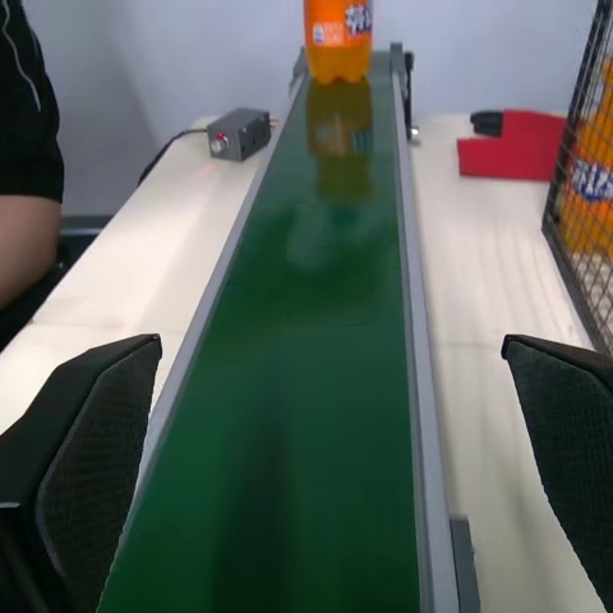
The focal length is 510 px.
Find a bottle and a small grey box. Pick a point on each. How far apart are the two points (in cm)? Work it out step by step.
Bottle: pixel (339, 24), depth ≈ 45.3 cm
Small grey box: pixel (239, 134), depth ≈ 50.0 cm
Gap in the image plane ≈ 12.6 cm
Depth gap = 50.0 - 45.3 = 4.7 cm
Total distance = √(gap in the image plane² + depth gap²) = √(12.6² + 4.7²) = 13.4 cm
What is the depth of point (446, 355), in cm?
28.5
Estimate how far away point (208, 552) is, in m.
0.133
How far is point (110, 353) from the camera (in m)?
0.087
